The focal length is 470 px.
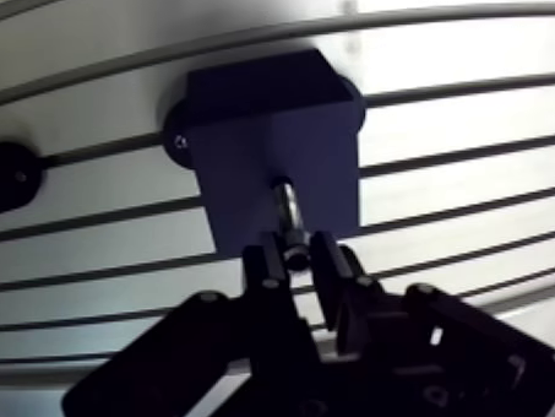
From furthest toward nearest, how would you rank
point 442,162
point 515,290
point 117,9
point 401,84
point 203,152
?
point 515,290
point 442,162
point 401,84
point 117,9
point 203,152

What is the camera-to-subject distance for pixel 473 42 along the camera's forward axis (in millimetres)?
257

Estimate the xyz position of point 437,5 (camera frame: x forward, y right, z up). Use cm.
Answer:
(24.3, 9.6, 11.5)

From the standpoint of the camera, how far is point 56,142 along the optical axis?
261 mm

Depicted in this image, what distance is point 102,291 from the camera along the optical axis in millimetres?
340

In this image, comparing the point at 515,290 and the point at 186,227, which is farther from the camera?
the point at 515,290

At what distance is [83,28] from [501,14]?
0.25 meters

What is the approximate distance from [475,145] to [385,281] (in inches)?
5.20

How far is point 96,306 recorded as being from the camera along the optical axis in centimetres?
34.9

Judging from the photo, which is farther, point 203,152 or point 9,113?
point 9,113

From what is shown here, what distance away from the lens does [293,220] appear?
189 millimetres

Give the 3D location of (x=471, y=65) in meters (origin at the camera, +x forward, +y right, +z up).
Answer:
(0.266, 0.123, 0.087)

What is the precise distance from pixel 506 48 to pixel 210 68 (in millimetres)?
186

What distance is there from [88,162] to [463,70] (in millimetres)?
240

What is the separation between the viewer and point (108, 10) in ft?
0.72

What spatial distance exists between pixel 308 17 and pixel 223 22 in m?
0.04

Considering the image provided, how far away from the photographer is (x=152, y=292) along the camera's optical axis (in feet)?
1.14

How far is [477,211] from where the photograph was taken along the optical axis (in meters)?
0.34

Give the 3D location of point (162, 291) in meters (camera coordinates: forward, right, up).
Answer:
(0.347, -0.087, -0.063)

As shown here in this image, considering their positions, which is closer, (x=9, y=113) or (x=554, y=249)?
(x=9, y=113)

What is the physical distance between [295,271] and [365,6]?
153 millimetres

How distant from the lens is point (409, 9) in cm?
24.8

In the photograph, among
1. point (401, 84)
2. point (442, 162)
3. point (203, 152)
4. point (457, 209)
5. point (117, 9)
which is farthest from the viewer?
point (457, 209)
